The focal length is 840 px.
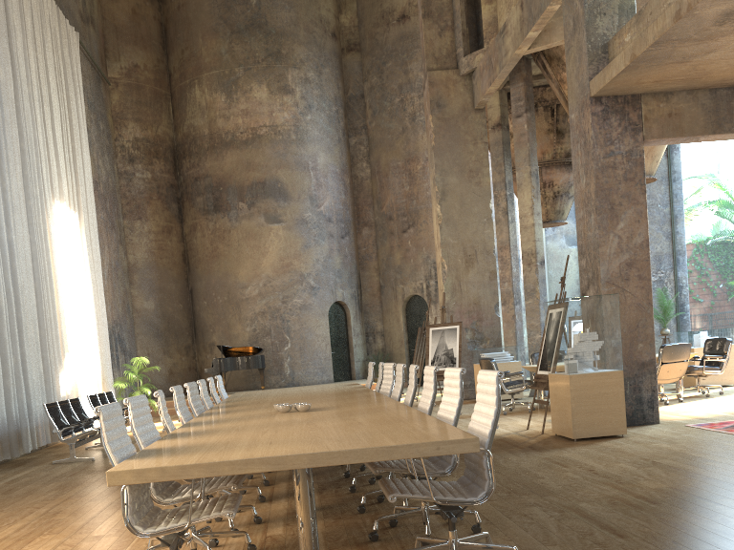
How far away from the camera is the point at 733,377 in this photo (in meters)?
14.7

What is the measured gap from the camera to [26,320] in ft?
43.1

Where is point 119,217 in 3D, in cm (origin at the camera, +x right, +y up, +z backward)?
(-659, 152, -2278)

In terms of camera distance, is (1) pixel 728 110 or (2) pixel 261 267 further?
(2) pixel 261 267

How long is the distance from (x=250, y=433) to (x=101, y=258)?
1630 cm

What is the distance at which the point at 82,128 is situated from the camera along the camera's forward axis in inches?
741

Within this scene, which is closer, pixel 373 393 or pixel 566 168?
pixel 373 393

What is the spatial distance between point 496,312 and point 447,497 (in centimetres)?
1328

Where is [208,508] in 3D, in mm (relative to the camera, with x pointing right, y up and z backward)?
(-775, -1135, -3976)

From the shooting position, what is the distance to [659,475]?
6.51 metres

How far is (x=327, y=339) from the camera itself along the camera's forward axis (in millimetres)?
23453

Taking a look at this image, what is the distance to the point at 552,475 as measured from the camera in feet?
22.7

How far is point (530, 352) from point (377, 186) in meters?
10.3

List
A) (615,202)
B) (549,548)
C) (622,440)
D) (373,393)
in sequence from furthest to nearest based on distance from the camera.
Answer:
(615,202)
(622,440)
(373,393)
(549,548)

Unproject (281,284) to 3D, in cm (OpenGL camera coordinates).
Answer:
(-234, -26, -2315)

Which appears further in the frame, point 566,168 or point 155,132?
point 155,132

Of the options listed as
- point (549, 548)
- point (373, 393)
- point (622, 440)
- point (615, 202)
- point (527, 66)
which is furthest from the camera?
point (527, 66)

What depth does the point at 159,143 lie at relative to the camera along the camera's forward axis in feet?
79.9

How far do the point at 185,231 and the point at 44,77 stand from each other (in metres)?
8.81

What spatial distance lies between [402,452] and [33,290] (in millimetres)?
11620

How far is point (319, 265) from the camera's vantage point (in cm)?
2362

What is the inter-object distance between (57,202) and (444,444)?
1403 centimetres

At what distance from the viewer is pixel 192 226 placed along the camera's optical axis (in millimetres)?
24245
